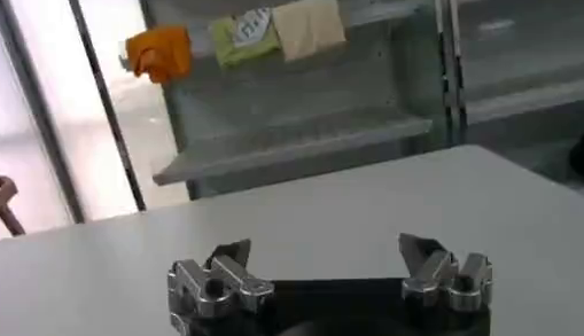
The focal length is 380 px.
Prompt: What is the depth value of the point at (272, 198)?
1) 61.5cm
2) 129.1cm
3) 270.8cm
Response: 1) 61.5cm

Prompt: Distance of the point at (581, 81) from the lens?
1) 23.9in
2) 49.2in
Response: 2) 49.2in

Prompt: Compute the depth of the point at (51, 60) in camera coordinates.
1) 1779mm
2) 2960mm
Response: 1) 1779mm

